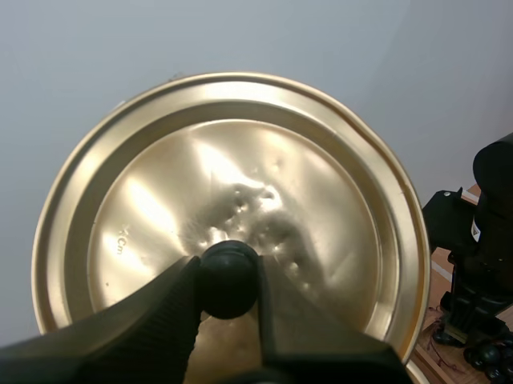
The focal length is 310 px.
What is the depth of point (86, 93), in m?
0.29
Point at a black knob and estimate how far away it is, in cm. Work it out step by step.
Location: (228, 278)
Opposite edges: (227, 241), (227, 318)
Apparent size = 318 - 241 = 77 px
Actual size ≈ 3.0 cm
Distance from the camera = focal length × actual size / apparent size = 310 × 3.0 / 77 = 12.1 cm
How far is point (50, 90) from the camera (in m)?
0.28
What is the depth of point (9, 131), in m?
0.28
